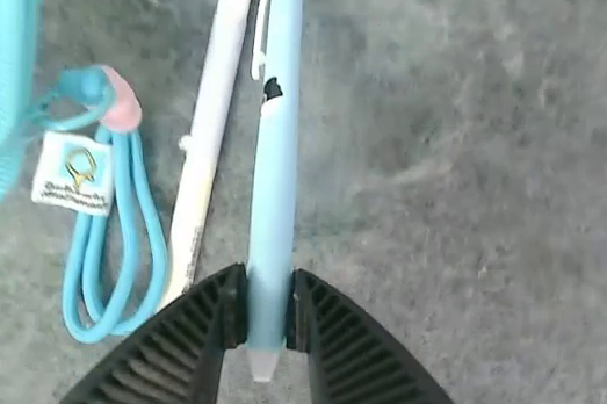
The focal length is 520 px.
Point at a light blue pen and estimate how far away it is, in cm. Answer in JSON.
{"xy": [266, 293], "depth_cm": 13.3}
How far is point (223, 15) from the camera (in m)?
0.201
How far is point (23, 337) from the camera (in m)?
0.220
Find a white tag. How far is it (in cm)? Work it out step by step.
Location: (73, 178)
Endpoints: (39, 165), (112, 181)
Size in the image = sqrt((112 - 39)^2 + (181 - 165)^2) = 75 px
True size: about 3.0 cm
Distance = focal length * true size / size in the image = 520 * 3.0 / 75 = 20.8 cm
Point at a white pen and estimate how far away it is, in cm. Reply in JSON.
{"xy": [202, 145], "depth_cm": 20.3}
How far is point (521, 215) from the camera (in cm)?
21.6
